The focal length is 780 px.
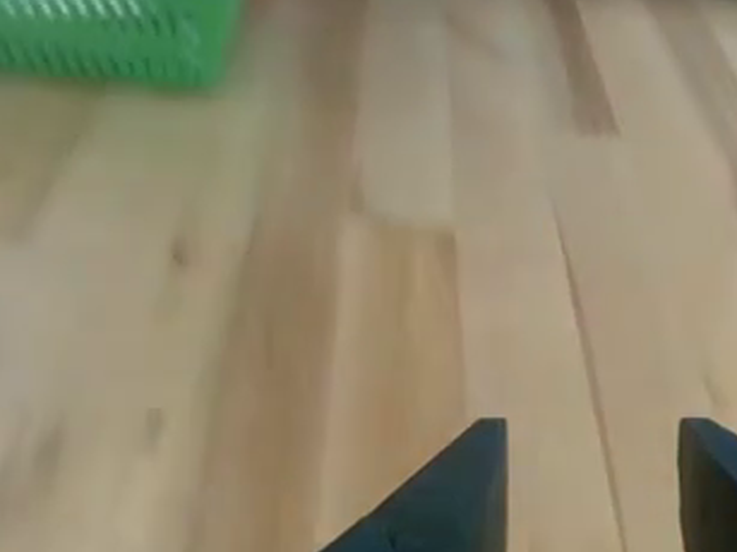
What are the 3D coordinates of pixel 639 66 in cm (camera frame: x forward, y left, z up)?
(43.8, -15.8, 12.4)

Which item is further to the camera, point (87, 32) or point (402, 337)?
point (87, 32)

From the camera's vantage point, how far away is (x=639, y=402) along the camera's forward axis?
0.836 ft

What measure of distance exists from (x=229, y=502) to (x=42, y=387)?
72 mm

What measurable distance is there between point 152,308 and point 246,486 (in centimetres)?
8.0

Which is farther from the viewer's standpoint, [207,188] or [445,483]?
[207,188]

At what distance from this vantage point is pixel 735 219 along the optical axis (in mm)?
334

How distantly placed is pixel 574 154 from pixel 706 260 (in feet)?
0.286

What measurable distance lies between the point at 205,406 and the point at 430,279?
0.309ft

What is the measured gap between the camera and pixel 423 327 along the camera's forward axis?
279mm

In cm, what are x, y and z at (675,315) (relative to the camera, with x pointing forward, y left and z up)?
(28.6, -11.9, -1.5)

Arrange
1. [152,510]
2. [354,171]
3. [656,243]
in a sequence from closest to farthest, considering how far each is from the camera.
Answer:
[152,510] < [656,243] < [354,171]

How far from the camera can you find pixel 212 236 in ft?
1.025

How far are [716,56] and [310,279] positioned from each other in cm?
31.7

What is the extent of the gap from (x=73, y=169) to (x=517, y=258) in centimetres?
17.9

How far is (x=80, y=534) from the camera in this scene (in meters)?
0.221

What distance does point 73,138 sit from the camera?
1.168ft

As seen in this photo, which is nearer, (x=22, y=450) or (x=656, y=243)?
(x=22, y=450)

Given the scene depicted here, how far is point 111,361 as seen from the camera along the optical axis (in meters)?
0.266

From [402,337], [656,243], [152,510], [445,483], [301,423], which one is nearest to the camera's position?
[445,483]

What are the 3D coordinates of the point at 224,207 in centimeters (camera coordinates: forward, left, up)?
(32.5, 5.4, 2.7)

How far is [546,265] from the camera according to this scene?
1.003 feet

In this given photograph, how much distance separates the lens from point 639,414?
0.251 metres
